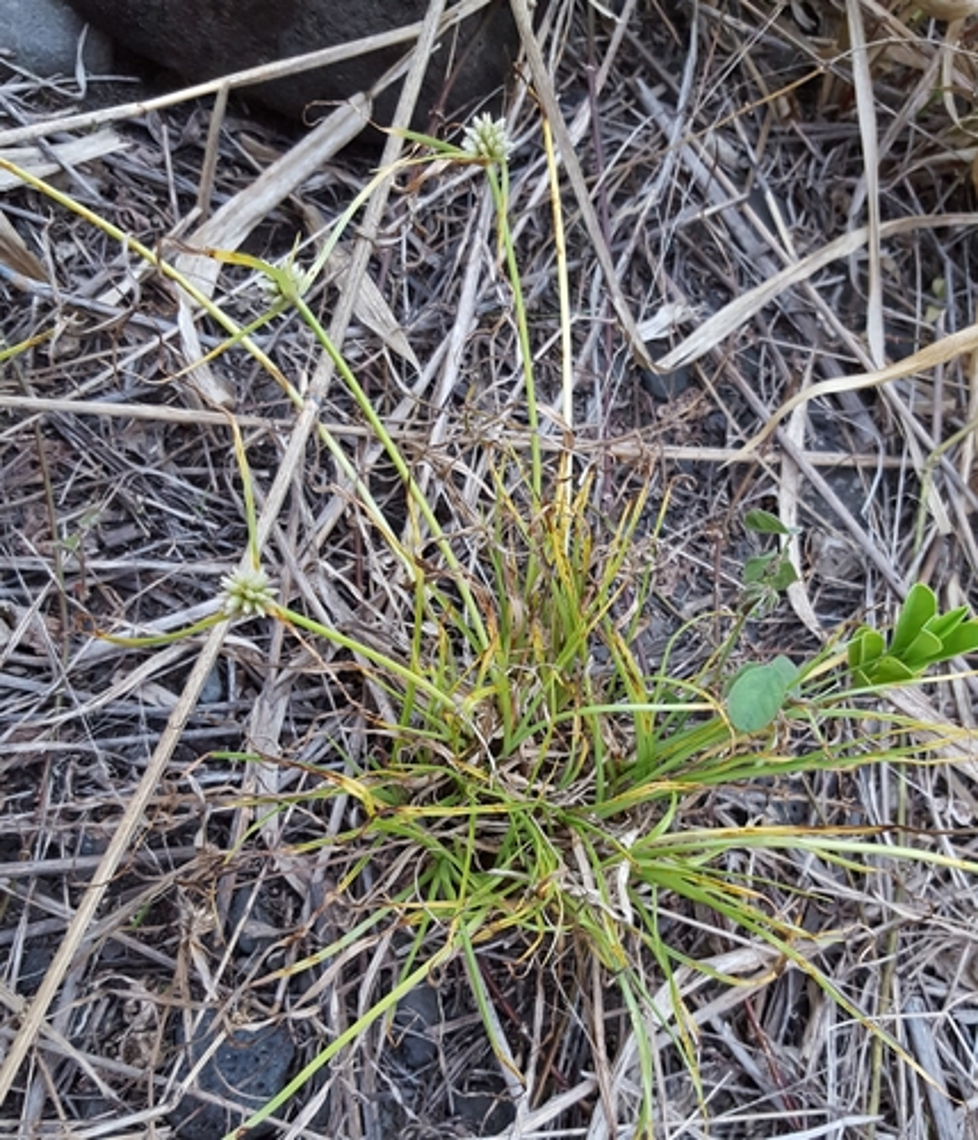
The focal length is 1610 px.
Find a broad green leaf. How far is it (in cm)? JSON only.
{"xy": [913, 619], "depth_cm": 42.3}
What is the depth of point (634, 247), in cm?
56.2
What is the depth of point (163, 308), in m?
0.52
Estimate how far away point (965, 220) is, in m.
0.58
